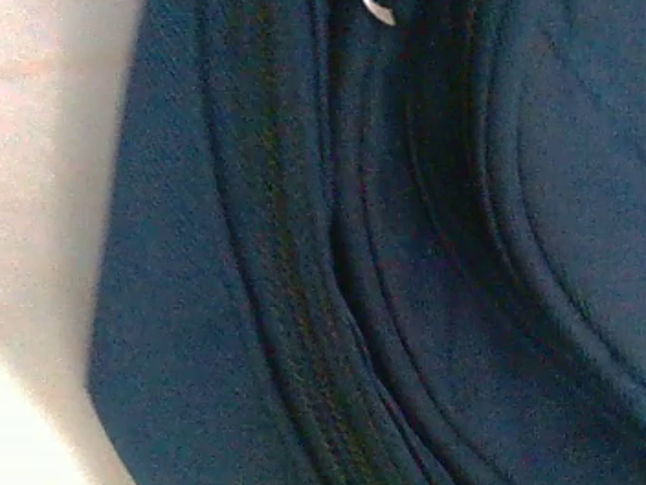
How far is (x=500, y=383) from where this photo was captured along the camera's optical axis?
137 millimetres

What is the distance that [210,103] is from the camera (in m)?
0.12

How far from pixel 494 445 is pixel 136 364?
0.226ft

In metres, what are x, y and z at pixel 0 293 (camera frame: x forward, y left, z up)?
(0.125, 0.055, -0.009)

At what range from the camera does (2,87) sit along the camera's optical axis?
12.2cm

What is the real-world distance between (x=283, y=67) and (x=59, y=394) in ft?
0.23

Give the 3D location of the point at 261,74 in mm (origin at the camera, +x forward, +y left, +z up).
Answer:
(117, 10, 26)

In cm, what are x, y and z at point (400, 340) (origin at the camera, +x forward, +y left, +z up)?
(13.0, -1.4, -1.8)

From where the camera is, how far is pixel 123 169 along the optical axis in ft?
0.40

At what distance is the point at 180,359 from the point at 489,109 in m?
0.07

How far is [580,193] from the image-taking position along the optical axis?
0.422ft

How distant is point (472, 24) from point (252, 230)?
5.0cm

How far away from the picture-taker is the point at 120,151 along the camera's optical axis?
0.399 feet

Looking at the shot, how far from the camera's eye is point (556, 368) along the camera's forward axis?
0.14 metres

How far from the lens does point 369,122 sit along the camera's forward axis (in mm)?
127

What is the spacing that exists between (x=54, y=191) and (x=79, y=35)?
0.03 meters

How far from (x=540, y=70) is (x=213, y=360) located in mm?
75

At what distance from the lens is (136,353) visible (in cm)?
12.6
